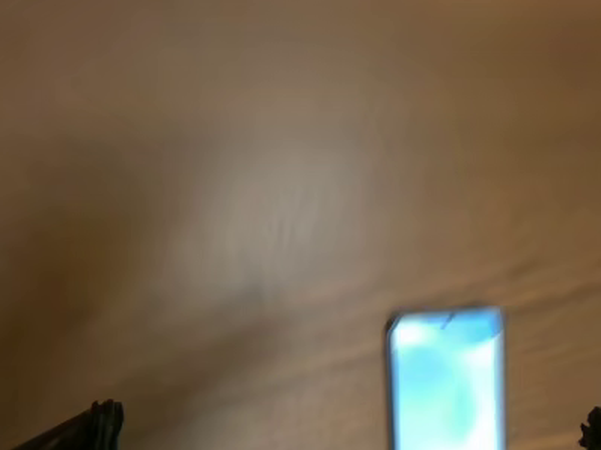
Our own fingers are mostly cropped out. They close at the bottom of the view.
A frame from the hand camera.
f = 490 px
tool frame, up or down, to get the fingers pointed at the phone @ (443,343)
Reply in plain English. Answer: It's down in the gripper's frame.
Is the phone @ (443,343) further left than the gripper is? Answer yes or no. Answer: No.
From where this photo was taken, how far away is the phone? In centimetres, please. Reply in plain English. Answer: 30.1 cm, roughly.
